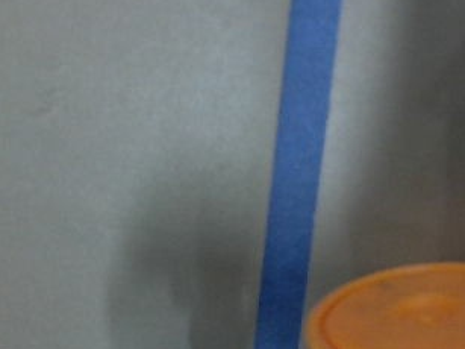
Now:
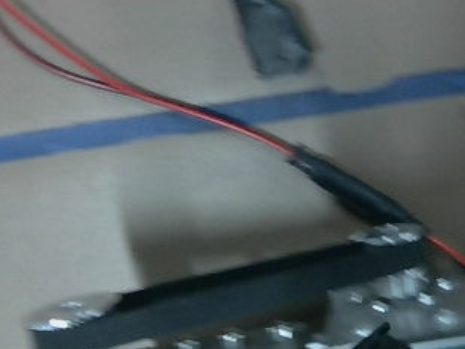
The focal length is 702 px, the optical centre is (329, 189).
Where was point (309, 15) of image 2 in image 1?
out of view
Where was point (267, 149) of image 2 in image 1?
out of view
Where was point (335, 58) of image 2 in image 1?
out of view
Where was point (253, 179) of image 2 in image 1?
out of view
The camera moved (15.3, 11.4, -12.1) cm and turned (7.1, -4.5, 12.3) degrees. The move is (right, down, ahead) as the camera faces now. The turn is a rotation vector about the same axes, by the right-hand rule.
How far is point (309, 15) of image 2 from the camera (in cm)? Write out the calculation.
Same point in image 1: out of view, so can't triangulate
Estimated depth ≈ 26.7 cm
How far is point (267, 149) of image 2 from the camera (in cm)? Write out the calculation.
Same point in image 1: out of view, so can't triangulate
Estimated depth ≈ 27.5 cm
